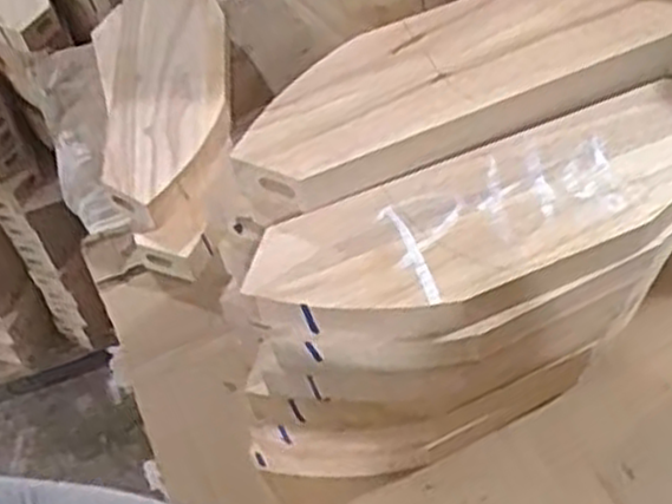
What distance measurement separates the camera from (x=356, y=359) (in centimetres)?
54.0

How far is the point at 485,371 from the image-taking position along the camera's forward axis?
1.851 ft

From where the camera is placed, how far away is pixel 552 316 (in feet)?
1.81

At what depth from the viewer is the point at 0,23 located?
104.7 cm

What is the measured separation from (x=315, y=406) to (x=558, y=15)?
301 millimetres

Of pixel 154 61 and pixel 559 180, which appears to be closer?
pixel 559 180

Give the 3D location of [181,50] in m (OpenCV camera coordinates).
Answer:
(-0.140, -0.183, 0.844)

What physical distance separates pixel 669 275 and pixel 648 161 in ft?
0.57

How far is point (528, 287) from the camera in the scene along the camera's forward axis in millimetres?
520

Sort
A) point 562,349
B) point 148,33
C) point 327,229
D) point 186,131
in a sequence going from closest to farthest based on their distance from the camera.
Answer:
point 327,229, point 562,349, point 186,131, point 148,33

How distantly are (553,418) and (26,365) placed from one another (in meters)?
1.04

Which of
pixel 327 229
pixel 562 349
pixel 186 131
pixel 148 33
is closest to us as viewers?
pixel 327 229

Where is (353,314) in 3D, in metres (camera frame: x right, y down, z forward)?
(0.010, 0.035, 0.512)

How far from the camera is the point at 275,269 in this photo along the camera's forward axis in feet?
1.73

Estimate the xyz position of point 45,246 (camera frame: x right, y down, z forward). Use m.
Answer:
(-0.397, -0.009, 1.303)

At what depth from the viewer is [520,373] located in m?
0.59

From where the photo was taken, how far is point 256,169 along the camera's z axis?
0.54 m

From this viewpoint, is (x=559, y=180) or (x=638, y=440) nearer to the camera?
(x=559, y=180)

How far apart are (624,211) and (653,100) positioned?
9.7cm

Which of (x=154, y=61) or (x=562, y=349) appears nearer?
(x=562, y=349)

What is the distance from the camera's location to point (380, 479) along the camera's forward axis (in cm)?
64.3

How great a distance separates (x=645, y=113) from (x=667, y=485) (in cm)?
25.3

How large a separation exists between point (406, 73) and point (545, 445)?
27.3 cm
